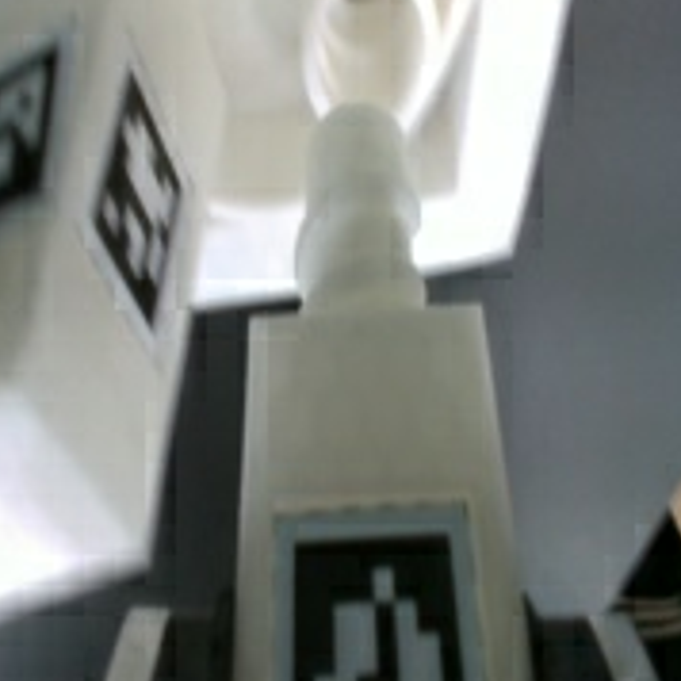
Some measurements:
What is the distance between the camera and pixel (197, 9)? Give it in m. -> 0.132 metres from the camera.
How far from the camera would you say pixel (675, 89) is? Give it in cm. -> It's about 20.4 centimetres away.
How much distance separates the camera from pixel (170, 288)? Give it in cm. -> 12.4 centimetres, roughly.
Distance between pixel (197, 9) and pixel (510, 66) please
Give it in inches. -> My estimate is 3.0 inches.
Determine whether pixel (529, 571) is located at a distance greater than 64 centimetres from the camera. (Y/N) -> N.
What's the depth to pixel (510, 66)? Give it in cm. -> About 15.1 centimetres.
